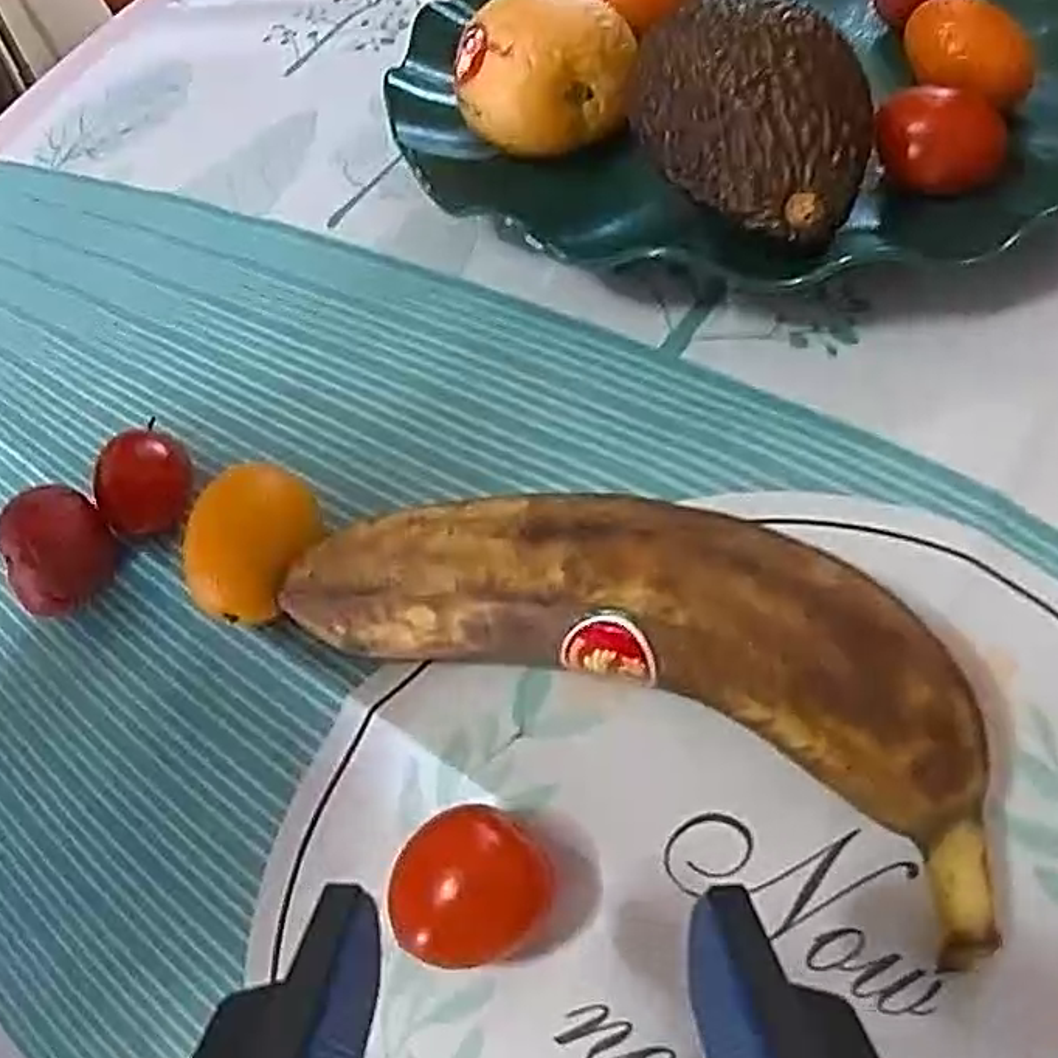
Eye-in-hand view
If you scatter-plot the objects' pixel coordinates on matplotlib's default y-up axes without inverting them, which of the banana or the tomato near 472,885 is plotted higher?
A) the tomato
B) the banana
A) the tomato

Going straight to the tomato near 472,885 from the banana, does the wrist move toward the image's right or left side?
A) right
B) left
B) left

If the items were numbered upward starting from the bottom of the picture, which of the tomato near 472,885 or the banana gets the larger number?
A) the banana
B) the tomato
A) the banana

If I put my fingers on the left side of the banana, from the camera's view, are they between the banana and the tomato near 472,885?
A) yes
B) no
A) yes

